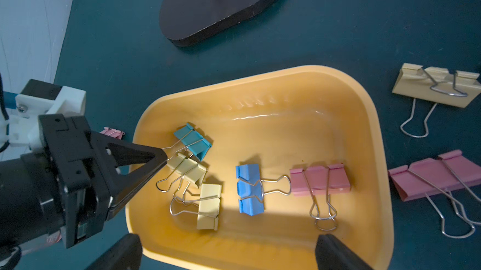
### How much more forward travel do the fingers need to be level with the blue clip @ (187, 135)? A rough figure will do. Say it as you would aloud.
Eighteen centimetres

